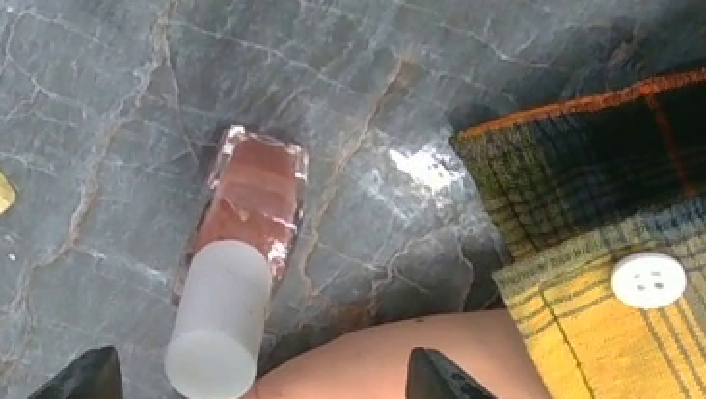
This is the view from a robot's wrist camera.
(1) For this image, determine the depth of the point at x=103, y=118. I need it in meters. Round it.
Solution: 0.19 m
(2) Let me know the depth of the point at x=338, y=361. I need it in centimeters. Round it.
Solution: 20 cm
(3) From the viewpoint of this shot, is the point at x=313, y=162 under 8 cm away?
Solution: no
